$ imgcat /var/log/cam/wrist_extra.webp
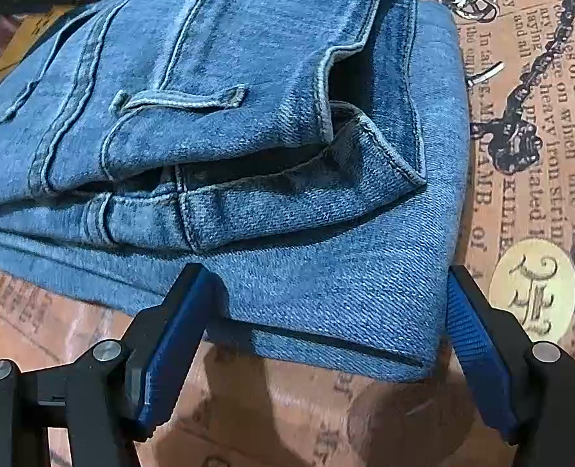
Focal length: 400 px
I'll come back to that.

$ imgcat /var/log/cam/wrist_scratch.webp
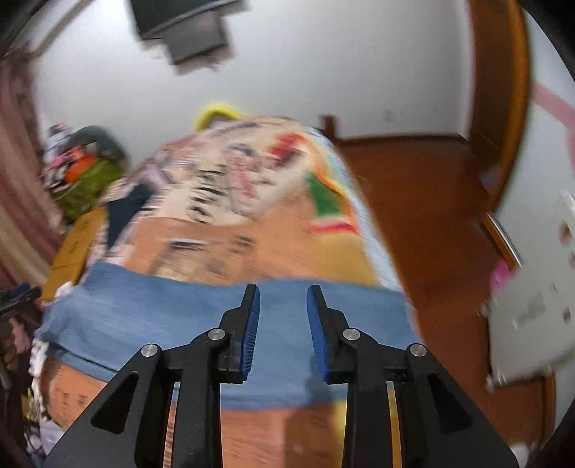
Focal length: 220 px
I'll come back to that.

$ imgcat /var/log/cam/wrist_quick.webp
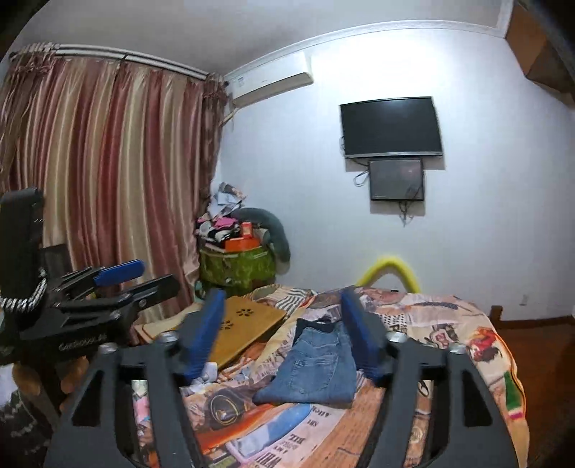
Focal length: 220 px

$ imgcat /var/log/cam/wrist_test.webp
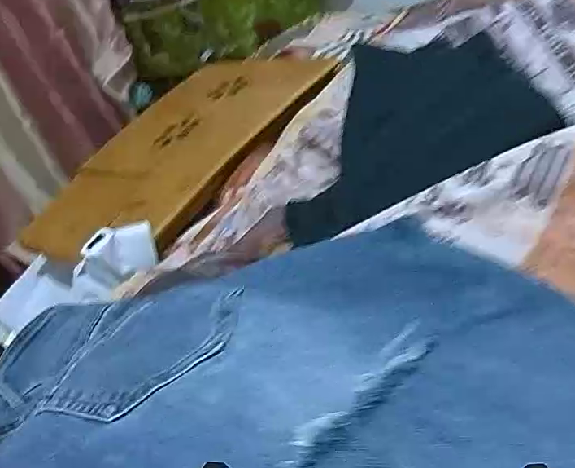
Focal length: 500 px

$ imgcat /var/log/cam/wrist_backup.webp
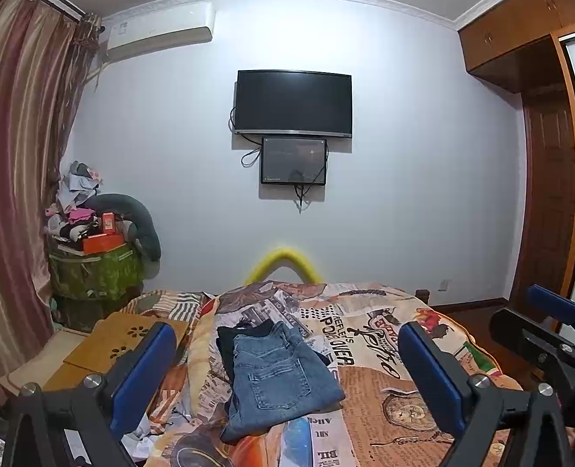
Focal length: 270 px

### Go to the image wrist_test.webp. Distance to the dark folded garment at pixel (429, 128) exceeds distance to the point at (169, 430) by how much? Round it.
about 28 centimetres

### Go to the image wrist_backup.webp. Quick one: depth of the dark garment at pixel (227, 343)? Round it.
about 66 centimetres

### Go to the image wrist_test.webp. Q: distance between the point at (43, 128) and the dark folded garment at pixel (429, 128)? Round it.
about 141 centimetres

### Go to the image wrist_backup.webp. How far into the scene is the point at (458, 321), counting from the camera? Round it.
about 170 centimetres

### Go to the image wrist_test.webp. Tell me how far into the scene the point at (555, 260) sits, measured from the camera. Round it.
about 26 centimetres

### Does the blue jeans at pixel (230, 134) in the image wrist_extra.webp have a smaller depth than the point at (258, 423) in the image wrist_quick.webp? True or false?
true

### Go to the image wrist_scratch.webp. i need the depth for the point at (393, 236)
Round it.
about 98 centimetres

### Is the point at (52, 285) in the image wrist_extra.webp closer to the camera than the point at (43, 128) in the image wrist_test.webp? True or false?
true

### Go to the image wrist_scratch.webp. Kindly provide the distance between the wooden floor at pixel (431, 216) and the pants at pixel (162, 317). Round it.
about 125 centimetres

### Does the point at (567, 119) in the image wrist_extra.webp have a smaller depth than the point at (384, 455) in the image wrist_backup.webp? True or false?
true

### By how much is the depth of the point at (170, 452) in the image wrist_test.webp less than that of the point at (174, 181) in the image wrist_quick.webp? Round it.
155 centimetres

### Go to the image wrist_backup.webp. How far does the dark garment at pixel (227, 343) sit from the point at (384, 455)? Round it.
about 49 centimetres

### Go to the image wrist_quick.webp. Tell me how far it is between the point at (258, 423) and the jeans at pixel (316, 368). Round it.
about 22 centimetres

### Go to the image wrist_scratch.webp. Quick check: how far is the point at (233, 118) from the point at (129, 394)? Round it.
about 162 centimetres

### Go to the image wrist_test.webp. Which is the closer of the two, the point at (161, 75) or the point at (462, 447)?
the point at (462, 447)

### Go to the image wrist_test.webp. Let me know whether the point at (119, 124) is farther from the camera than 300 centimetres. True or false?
false

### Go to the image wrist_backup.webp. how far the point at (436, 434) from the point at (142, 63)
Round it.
about 236 centimetres

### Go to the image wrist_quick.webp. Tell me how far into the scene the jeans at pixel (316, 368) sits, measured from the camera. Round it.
about 48 centimetres

